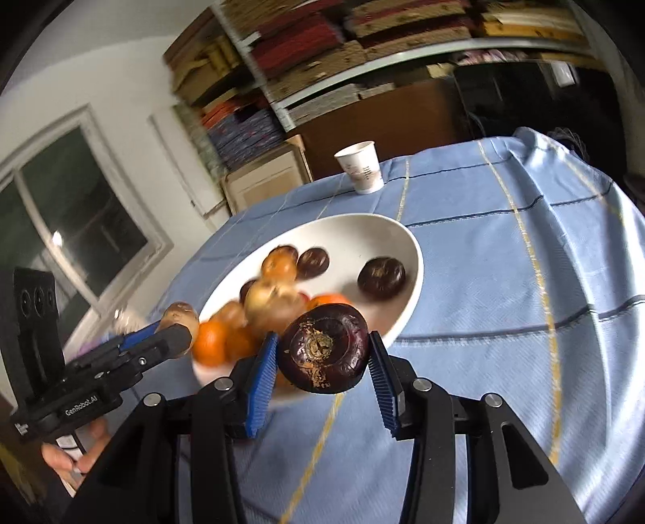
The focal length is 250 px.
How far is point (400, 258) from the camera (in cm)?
23.0
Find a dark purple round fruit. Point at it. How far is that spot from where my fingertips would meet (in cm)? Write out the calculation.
Where the fingertips would meet: pixel (326, 343), depth ≈ 12.9 cm
Dark purple round fruit: pixel (325, 353), depth ≈ 10.8 cm
Forward = object depth − fingertip depth = 10.8 − 12.9 = -2.1 cm
Right of the fingertips ≈ -0.1 cm
Down from the fingertips ≈ -0.1 cm
Distance = √(forward² + right² + down²) = √((-2.1)² + (-0.1)² + (-0.1)²) = 2.1 cm
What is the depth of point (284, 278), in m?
0.28
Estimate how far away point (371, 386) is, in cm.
16.8
